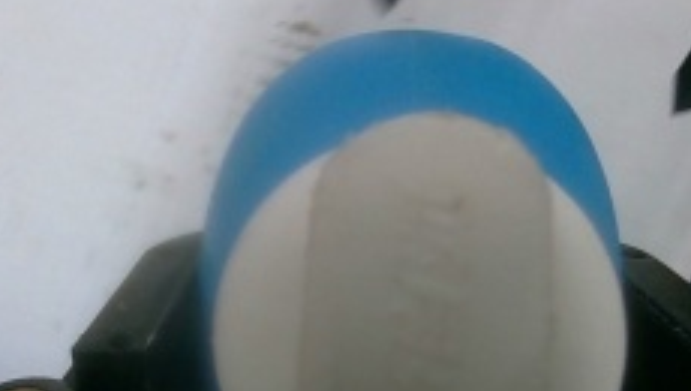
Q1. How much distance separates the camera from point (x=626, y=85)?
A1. Roughly 350 millimeters.

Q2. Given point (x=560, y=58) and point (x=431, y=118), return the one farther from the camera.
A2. Point (x=560, y=58), I'd say.

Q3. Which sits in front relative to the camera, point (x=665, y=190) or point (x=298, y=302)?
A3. Point (x=298, y=302) is nearer the lens.

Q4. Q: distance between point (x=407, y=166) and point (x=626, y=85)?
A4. Approximately 321 millimeters.

